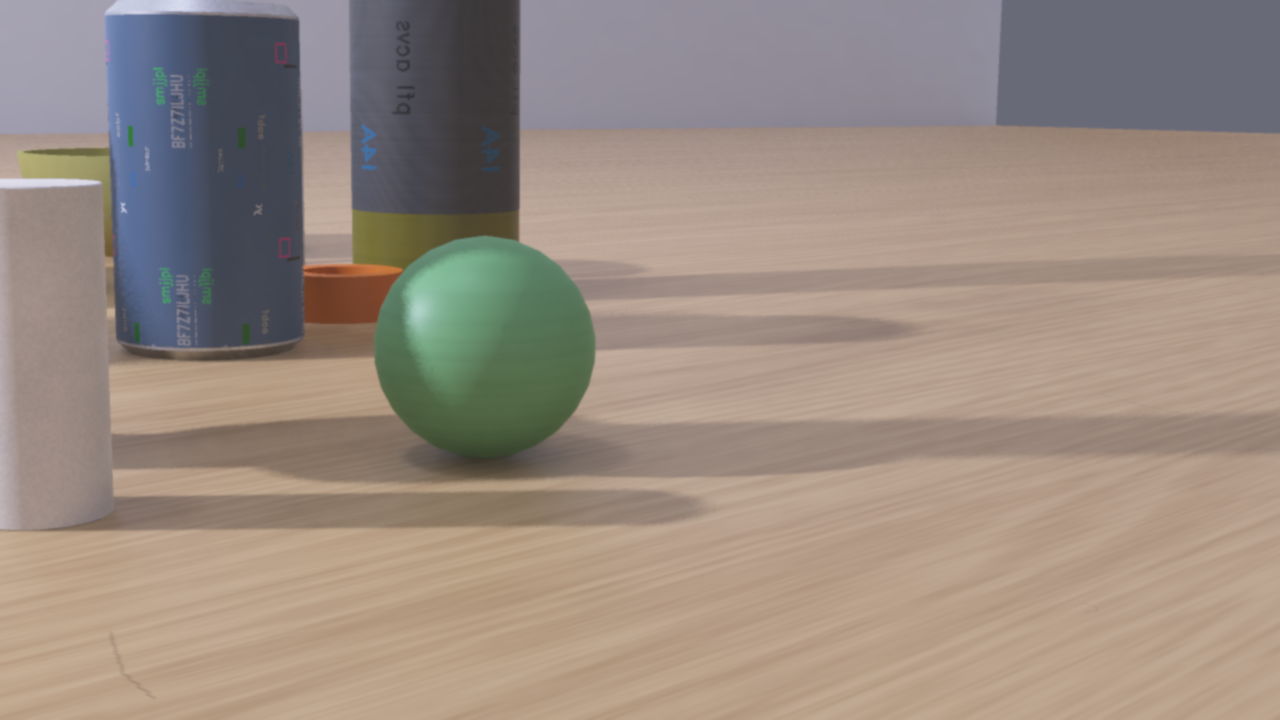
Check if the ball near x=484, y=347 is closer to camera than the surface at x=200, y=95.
Yes
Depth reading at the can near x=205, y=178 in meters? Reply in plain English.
Along the camera's viewing axis, the can near x=205, y=178 is 0.565 m out.
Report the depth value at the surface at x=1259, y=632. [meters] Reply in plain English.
The distance from the camera to the surface at x=1259, y=632 is 0.300 m.
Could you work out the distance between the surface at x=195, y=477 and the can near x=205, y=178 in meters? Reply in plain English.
As the crow flies, the surface at x=195, y=477 to the can near x=205, y=178 is 0.186 m.
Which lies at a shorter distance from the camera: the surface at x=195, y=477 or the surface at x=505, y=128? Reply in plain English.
The nearer to the camera, of the surface at x=195, y=477 and the surface at x=505, y=128, is the surface at x=195, y=477.
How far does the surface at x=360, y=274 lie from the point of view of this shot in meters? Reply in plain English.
The estimated depth of the surface at x=360, y=274 from the camera is 0.679 m.
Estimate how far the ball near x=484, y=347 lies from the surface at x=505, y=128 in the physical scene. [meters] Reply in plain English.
The distance separating the surface at x=505, y=128 and the ball near x=484, y=347 is roughly 0.352 m.
